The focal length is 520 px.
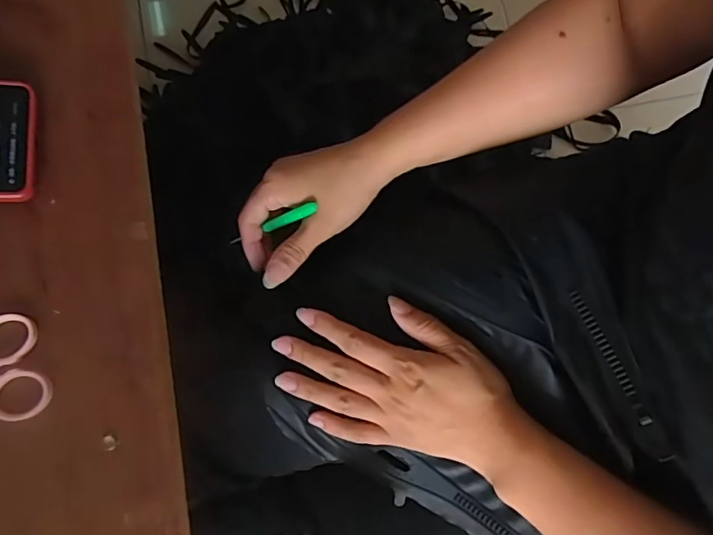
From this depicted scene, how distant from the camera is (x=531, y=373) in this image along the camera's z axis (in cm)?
35.9

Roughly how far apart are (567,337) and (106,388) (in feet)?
0.949

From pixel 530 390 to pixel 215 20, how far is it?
771mm

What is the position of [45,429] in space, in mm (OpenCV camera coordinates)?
(-179, 93, 300)

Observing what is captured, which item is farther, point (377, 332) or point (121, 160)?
point (377, 332)

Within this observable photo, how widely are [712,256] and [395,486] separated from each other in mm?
278

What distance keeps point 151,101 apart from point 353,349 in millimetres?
640

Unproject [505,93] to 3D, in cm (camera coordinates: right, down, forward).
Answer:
(10.8, -12.6, 38.3)

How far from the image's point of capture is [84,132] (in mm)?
339

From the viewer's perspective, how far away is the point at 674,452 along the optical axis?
0.305 metres

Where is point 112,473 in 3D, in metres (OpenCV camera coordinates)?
(-0.139, 0.117, 0.298)

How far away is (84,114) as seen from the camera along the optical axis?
1.115 feet

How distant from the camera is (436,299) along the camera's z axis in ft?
1.245

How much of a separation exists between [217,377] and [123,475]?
0.438 feet

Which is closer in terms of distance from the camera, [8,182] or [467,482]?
[8,182]

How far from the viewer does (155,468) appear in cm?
30.0

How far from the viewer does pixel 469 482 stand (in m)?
0.403

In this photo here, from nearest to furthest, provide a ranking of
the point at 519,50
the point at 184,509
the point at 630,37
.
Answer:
1. the point at 184,509
2. the point at 630,37
3. the point at 519,50

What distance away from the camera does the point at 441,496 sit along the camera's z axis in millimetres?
406

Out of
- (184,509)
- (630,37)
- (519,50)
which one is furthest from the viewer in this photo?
(519,50)

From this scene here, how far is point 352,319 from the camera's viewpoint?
0.383 m

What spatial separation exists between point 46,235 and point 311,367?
0.629ft
